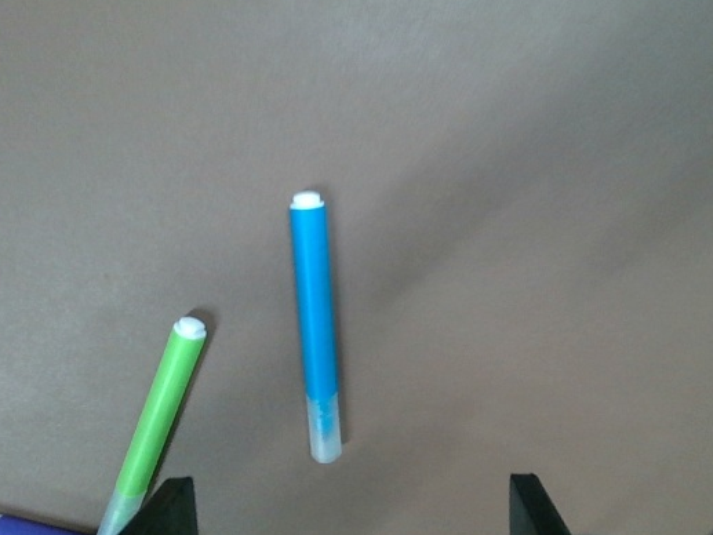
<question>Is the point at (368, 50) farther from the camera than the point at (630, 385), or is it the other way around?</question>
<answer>My answer is the point at (630, 385).</answer>
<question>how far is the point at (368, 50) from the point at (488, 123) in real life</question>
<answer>Looks like 0.062 metres.</answer>
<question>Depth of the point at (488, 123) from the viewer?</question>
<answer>Close to 0.240 metres.</answer>
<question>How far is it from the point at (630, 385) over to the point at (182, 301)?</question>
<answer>Roughly 0.231 metres.</answer>
